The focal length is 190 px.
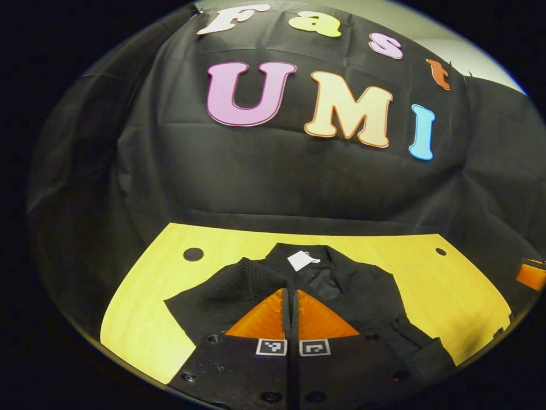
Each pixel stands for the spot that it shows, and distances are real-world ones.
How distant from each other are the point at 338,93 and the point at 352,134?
7.11 inches

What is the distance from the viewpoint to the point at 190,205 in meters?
0.687

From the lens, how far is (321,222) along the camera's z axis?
718 mm

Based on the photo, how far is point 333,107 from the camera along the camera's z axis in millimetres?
511

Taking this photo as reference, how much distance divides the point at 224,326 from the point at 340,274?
0.267 meters

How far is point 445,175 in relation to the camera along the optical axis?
0.590 meters

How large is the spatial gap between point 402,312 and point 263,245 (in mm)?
388

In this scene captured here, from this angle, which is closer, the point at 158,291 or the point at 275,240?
the point at 158,291

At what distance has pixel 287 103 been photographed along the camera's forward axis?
51.4 centimetres

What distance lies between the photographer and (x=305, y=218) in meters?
0.708

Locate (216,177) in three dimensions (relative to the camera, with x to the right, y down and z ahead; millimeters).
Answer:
(-209, -113, 641)

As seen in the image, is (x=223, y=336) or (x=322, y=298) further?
(x=322, y=298)

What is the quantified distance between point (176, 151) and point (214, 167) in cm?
18.1

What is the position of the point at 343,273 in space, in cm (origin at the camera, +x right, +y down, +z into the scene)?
(15.3, 17.3, 35.4)

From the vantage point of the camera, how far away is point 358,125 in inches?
21.09

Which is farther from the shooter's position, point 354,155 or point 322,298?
point 354,155

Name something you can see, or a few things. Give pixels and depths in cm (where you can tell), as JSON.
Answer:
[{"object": "black garment", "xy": [362, 290], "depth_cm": 29.4}, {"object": "sleeve", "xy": [225, 296], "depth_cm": 24.4}, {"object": "yellow tabletop", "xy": [157, 319]}]

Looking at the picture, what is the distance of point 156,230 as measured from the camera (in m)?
0.721
